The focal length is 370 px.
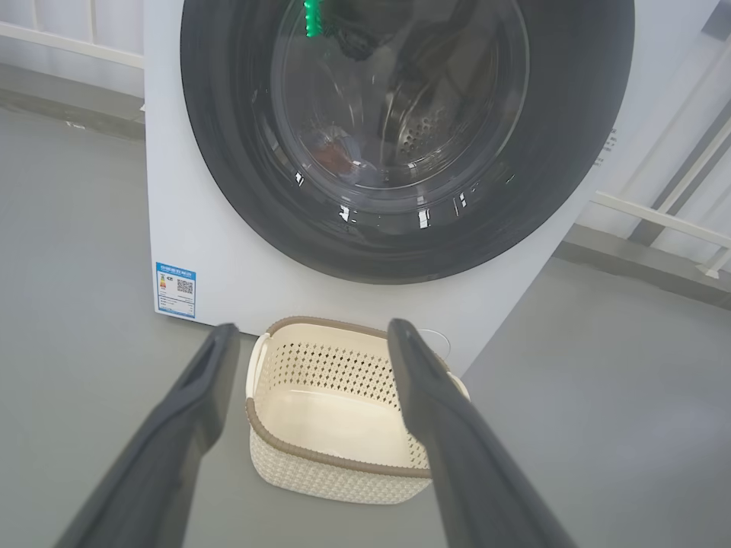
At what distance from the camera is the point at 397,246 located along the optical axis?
47.2 centimetres

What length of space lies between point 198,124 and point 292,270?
237 mm

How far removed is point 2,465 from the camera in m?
0.374

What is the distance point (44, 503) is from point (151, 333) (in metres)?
0.265

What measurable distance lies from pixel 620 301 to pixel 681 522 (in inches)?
28.20

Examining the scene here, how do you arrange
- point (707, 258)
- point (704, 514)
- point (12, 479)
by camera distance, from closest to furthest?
point (12, 479)
point (704, 514)
point (707, 258)

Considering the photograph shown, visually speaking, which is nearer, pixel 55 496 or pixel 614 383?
pixel 55 496

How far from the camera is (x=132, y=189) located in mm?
875

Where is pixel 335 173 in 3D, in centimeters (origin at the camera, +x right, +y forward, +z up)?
(-4.0, 49.0, 13.4)

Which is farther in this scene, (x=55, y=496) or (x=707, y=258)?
(x=707, y=258)

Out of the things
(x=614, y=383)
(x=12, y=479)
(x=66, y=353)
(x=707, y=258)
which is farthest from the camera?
(x=707, y=258)

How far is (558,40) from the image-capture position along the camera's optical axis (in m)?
0.365

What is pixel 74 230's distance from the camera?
2.297 feet

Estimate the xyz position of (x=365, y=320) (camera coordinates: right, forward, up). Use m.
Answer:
(-0.001, 0.603, -0.075)

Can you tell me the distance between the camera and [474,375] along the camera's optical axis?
0.742m

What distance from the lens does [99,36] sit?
0.986 metres

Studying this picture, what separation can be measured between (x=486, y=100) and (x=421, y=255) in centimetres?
19.0

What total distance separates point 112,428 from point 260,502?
0.215 metres

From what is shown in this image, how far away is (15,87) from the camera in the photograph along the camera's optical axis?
969 mm

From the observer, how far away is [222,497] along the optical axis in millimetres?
438

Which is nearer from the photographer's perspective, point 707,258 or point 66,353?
point 66,353

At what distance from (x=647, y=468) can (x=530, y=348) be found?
28.4 centimetres

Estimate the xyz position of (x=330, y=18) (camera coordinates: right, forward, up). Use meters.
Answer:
(-0.036, 0.382, 0.272)
